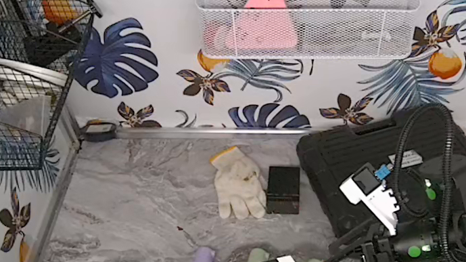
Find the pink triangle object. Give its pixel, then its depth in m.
(265, 18), 0.938 m
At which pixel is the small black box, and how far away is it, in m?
(283, 182), 1.099 m
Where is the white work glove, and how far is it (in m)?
(241, 187), 1.124 m
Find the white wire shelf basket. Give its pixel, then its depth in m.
(260, 14), 0.936 m
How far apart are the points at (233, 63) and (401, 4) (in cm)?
38.4
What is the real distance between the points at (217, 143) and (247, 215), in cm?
23.8
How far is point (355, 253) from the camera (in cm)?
62.4
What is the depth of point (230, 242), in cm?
104.7
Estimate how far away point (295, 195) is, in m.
1.068
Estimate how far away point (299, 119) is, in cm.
125.8
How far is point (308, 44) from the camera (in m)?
0.922
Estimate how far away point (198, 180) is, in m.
1.154
